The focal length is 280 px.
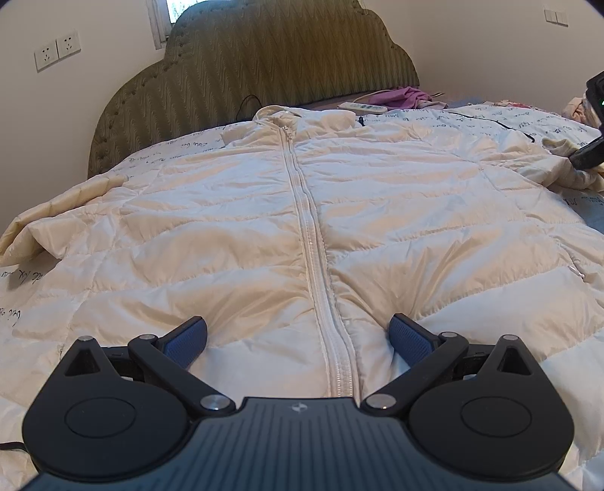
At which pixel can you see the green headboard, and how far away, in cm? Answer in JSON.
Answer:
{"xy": [264, 68], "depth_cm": 96.1}

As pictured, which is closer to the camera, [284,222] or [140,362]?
[140,362]

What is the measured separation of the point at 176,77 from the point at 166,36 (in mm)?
194

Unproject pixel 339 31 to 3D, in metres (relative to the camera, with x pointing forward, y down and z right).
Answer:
(1.111, -1.114, 0.213)

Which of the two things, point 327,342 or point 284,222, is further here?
point 284,222

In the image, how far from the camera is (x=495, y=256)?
136 millimetres

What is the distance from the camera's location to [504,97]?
50.70 inches

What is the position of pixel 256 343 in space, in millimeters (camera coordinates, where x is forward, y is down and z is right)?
(117, 39, -18)

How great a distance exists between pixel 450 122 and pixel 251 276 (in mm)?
551

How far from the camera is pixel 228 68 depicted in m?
0.871

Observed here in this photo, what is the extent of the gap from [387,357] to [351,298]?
0.036 meters

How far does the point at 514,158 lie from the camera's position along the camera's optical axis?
0.770 ft

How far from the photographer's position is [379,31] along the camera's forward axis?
128.5 centimetres

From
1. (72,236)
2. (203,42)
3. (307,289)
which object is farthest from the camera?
(203,42)

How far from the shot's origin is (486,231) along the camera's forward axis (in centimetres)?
15.8

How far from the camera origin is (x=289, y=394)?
95 millimetres

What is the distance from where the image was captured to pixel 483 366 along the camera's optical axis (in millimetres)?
67

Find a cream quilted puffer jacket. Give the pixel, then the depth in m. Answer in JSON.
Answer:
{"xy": [302, 212], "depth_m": 0.217}

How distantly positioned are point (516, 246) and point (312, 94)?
1252mm
